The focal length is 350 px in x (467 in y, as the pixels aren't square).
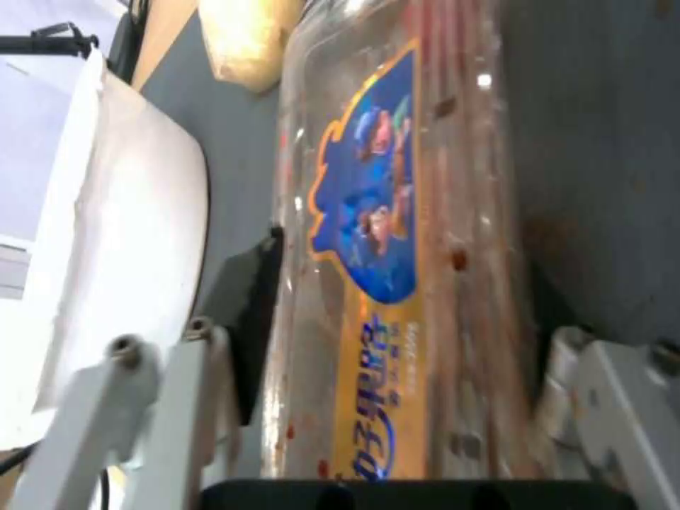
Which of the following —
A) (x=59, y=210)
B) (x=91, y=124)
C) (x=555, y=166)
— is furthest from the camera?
(x=59, y=210)

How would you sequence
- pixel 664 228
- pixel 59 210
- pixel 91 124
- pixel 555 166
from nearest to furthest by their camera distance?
pixel 664 228
pixel 555 166
pixel 91 124
pixel 59 210

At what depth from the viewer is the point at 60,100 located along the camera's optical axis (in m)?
0.794

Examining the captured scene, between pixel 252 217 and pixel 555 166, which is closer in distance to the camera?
pixel 555 166

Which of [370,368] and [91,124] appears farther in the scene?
[91,124]

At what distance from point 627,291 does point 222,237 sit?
0.261 metres

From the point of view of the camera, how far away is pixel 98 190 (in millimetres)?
217

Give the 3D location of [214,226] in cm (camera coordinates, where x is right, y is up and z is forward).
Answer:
(-10.8, 1.9, 29.6)

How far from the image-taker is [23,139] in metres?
0.750

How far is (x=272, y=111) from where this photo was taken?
26.2 centimetres

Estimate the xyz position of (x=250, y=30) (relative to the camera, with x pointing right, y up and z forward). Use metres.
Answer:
(-0.058, 0.109, 0.220)

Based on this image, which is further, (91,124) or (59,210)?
(59,210)

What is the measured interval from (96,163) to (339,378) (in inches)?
7.78

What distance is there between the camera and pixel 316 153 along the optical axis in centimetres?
14.3

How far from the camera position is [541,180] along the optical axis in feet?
0.383

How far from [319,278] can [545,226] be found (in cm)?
8.0

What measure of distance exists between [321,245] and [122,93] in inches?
8.58

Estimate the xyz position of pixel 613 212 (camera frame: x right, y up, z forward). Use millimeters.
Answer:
(81, 10, 102)

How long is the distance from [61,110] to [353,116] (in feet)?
3.116

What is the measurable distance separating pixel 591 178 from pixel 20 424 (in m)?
0.329

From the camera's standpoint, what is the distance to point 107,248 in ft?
0.723

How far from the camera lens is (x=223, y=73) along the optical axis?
0.242 m

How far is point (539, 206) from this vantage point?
0.381 feet
